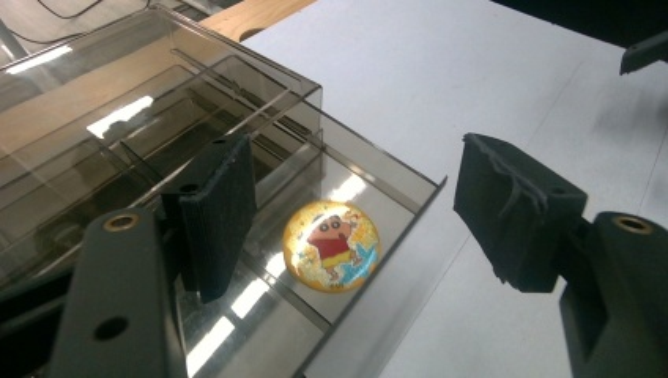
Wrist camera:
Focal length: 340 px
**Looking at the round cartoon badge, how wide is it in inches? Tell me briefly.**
About 1.7 in, judging by the image.

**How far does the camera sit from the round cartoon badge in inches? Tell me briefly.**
I'd say 6.0 in.

